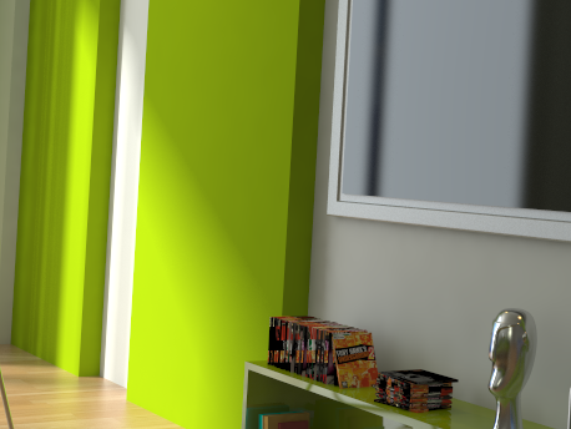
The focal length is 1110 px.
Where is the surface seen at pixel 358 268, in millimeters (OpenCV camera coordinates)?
(224, 166, 3440)

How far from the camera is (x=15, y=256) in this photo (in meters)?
5.67

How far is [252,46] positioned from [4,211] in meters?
2.33

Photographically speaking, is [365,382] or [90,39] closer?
[365,382]

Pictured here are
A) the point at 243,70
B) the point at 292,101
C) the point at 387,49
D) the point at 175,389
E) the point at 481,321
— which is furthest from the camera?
the point at 175,389

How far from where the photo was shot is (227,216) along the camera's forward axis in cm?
390

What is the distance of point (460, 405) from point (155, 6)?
7.26 ft

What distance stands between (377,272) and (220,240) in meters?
0.78

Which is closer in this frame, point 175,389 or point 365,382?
point 365,382

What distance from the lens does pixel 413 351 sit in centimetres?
322

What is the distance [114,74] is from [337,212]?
1848 mm

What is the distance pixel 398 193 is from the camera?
10.6ft

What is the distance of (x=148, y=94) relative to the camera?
445 centimetres

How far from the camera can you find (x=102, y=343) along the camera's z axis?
499cm

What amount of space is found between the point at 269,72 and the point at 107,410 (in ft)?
5.01

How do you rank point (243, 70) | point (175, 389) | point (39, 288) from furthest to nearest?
point (39, 288) → point (175, 389) → point (243, 70)

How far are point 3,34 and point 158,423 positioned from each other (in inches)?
90.2

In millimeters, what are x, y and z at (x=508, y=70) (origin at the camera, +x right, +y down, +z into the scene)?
(576, -374, 2882)

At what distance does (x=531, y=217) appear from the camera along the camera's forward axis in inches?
111

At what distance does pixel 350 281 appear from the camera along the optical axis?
3470 mm

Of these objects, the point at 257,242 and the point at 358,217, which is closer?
the point at 358,217

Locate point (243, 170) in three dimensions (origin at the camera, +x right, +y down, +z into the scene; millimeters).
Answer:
(-145, -154, 3822)

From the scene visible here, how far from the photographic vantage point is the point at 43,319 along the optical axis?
5329 mm
